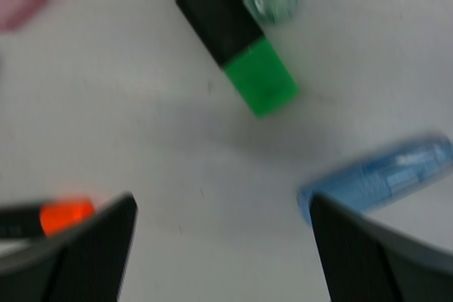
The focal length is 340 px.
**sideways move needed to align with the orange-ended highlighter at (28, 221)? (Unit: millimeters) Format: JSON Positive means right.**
{"right_mm": -135}

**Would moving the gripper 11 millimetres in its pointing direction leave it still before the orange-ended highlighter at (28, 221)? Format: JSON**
{"estimate": true}

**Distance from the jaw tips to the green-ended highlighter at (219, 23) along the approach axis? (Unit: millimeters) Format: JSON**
{"estimate_mm": 64}

